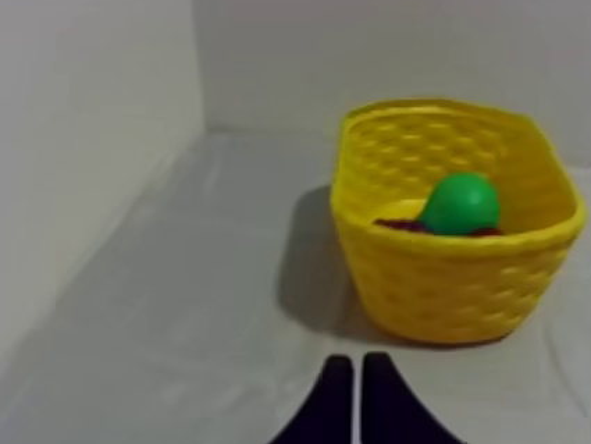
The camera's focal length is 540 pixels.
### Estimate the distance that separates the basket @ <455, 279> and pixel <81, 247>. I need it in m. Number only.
0.389

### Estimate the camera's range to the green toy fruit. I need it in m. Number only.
0.481

